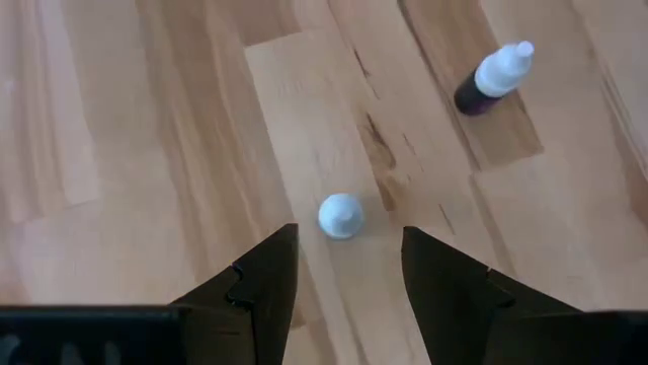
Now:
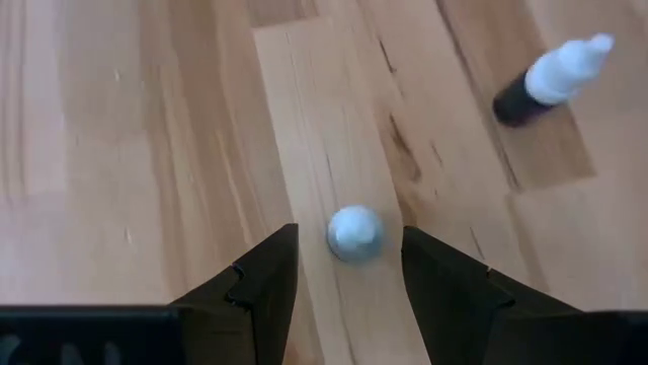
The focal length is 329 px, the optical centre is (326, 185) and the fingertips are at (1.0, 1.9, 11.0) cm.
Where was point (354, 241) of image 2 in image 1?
[341, 222]
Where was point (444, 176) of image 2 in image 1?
[416, 162]
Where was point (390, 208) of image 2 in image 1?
[371, 193]
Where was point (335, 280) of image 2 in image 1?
[330, 256]
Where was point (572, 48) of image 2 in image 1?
[505, 53]
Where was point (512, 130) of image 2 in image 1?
[470, 118]
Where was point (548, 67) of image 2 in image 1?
[490, 68]
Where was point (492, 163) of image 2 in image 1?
[455, 148]
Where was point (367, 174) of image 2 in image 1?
[350, 166]
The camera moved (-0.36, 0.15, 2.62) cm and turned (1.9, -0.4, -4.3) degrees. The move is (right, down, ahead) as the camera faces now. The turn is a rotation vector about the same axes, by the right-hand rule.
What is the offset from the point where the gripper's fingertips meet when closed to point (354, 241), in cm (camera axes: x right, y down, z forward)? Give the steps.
Same point in image 1: (341, 222)
Lens distortion: small
Corrected for the turn = (341, 222) rotated by (-1.9, 0.4, 4.3) degrees = (340, 234)
Parallax in x = 340 - 354 = -14 px
Pixels from centre = 340 - 326 = 14 px
Depth = (focal length · move right - pixels from centre · move ahead) / parallax = (329 · (-0.36) - 14 · 2.62) / (-14) = (-118.44 - 36.68) / (-14) = -155.12 / (-14) = 11.1 cm
Right of the camera = (x - centre x) · depth / focal length = (354 - 326) · 11.1 / 329 = 0.9 cm
Down from the camera = (y - centre y) · depth / focal length = (241 - 185) · 11.1 / 329 = 1.9 cm
From the fingertips = (right, down, depth) - fingertips = (0.9, 1.9, 11.1) - (1.0, 1.9, 11.0) = (-0.1, 0.0, 0.1) cm
Between the fingers? yes
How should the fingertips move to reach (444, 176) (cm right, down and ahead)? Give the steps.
Same point in image 1: (416, 162)
Lens distortion: small
Corrected for the turn = (416, 162) rotated by (-1.9, 0.4, 4.3) degrees = (419, 180)
Parallax in x = 419 - 444 = -25 px
Pixels from centre = 419 - 326 = 93 px
Depth = (focal length · move right - pixels from centre · move ahead) / parallax = (329 · (-0.36) - 93 · 2.62) / (-25) = (-118.44 - 243.66) / (-25) = -362.1 / (-25) = 14.5 cm
Right of the camera = (x - centre x) · depth / focal length = (444 - 326) · 14.5 / 329 = 5.2 cm
Down from the camera = (y - centre y) · depth / focal length = (176 - 185) · 14.5 / 329 = -0.4 cm
From the fingertips = (right, down, depth) - fingertips = (5.2, -0.4, 14.5) - (1.0, 1.9, 11.0) = (4.2, -2.3, 3.5) cm
Between the fingers? no
